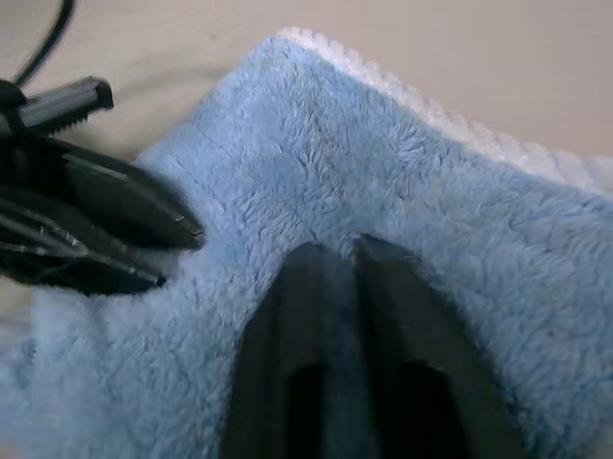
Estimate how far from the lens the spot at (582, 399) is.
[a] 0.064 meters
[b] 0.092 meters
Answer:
[a] 0.064 meters
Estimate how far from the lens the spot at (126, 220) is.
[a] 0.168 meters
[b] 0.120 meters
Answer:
[b] 0.120 meters
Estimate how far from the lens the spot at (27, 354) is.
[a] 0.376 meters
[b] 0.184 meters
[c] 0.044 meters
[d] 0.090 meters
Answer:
[d] 0.090 meters
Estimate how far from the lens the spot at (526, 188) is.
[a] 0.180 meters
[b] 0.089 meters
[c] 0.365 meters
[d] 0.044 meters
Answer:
[b] 0.089 meters
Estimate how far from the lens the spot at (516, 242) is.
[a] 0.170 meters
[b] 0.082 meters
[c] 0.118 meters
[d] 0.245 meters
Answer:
[b] 0.082 meters
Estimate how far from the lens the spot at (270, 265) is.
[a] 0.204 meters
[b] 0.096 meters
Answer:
[b] 0.096 meters
